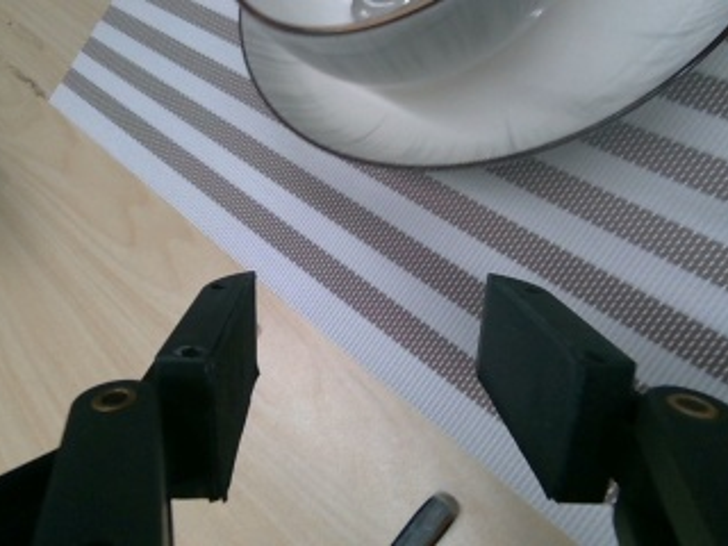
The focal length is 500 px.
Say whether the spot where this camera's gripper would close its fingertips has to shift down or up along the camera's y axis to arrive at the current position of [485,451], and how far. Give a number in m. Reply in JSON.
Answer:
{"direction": "down", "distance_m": 0.048}

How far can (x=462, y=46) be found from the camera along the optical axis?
13.6 centimetres

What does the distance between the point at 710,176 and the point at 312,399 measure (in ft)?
0.480

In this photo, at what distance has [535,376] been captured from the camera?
85mm

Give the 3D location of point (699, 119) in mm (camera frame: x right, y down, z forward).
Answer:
(102, -47, 160)

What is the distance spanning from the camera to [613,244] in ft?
0.526

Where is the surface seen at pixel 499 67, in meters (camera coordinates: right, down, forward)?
(0.047, -0.072, 0.177)

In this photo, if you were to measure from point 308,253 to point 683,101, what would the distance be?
13.5cm

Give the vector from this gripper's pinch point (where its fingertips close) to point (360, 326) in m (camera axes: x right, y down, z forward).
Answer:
(0.000, 0.011, 0.071)

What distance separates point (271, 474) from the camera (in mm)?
183

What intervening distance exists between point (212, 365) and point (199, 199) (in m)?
0.172

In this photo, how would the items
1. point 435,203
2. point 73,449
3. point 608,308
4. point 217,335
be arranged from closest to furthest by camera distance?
point 73,449
point 217,335
point 608,308
point 435,203

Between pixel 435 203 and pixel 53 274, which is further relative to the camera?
pixel 53 274

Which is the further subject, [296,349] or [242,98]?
[242,98]

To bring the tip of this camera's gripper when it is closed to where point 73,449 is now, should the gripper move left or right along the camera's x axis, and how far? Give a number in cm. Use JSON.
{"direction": "left", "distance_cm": 3.3}

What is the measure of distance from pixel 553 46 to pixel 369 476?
15.9 centimetres

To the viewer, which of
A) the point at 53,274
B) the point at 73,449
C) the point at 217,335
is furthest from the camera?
the point at 53,274

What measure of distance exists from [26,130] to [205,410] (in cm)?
31.2

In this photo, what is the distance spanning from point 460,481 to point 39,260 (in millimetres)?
245

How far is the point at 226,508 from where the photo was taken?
0.186 meters

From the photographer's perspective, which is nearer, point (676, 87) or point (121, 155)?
point (676, 87)

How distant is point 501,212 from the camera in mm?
175

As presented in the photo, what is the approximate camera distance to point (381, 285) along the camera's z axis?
0.184 meters

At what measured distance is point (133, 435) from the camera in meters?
0.058

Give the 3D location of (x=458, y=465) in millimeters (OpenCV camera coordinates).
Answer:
(30, 62, 161)

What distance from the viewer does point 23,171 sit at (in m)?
0.283

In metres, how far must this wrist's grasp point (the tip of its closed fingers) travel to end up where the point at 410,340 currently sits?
0.067
